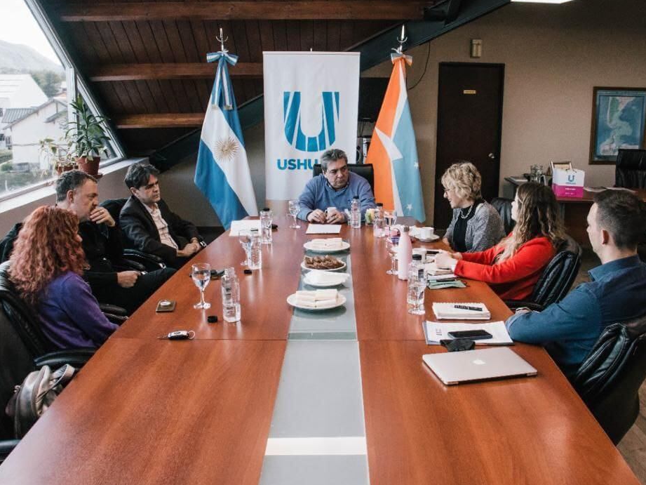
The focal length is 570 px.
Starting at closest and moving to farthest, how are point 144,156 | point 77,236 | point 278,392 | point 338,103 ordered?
point 278,392
point 77,236
point 338,103
point 144,156

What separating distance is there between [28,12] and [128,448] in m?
4.36

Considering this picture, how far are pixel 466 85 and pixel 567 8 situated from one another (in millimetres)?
1449

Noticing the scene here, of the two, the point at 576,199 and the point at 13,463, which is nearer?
the point at 13,463

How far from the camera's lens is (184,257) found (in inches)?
153

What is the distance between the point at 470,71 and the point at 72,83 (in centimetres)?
434

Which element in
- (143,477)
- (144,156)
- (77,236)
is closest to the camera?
(143,477)

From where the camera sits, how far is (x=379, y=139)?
5.40 metres

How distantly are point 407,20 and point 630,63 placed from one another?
3511 millimetres

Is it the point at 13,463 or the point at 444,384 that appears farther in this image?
the point at 444,384

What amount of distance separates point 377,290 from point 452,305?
1.11 ft

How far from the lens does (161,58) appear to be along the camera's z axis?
17.0 ft

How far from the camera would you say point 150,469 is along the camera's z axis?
114 centimetres

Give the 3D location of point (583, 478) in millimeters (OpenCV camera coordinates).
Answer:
(503, 454, 1106)

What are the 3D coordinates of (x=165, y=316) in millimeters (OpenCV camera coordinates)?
(-558, 263, 2031)

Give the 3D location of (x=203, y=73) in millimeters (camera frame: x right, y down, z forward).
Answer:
(-1083, -1526, 5185)

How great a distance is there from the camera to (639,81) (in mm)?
6941

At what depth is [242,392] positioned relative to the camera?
4.77ft

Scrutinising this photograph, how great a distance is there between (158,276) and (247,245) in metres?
0.86

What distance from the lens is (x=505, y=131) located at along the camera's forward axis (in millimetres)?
6936

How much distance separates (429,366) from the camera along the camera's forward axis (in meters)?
1.58

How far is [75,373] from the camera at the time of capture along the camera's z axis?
169cm

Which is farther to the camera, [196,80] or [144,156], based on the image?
[144,156]
